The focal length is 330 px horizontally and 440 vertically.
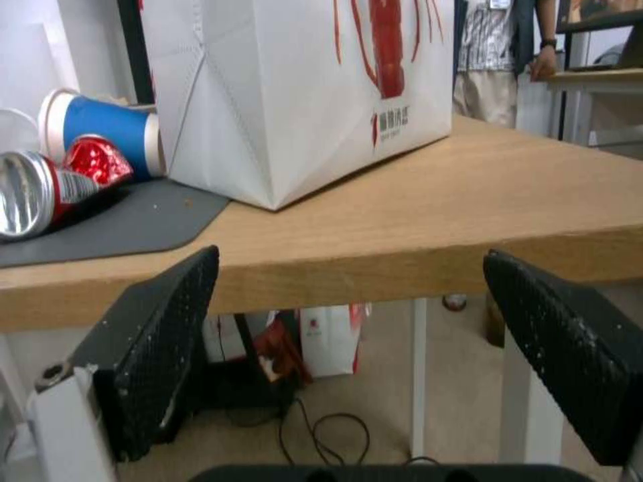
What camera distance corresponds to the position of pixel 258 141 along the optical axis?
0.722 feet

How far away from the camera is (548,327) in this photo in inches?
3.43

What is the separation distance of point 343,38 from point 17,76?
2.932 feet

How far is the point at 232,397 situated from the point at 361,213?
105.1 centimetres

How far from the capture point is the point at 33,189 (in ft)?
0.781

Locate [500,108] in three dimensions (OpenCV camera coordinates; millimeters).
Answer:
(697, -386, 1253)

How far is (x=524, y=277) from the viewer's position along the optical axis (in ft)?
0.320

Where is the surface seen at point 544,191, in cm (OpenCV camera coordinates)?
(14.0, -2.4, 20.2)

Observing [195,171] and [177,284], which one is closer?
[177,284]

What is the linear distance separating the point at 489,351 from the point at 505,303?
131.7cm

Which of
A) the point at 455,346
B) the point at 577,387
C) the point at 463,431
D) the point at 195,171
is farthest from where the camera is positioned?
the point at 455,346

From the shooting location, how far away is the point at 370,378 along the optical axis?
3.992 feet

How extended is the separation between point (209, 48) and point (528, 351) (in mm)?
259

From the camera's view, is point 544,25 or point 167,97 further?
point 544,25

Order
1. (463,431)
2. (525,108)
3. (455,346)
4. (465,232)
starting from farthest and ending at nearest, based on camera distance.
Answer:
(525,108) > (455,346) > (463,431) > (465,232)

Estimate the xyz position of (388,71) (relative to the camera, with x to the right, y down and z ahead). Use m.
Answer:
(0.060, -0.114, 0.290)

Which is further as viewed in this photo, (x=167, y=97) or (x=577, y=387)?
(x=167, y=97)

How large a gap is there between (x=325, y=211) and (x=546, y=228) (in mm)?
121

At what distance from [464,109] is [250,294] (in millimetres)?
1384

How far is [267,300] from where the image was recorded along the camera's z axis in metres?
0.165

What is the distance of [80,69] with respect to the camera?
798mm

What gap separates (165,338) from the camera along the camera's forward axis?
80 mm

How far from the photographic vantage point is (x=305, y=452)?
99.2 centimetres
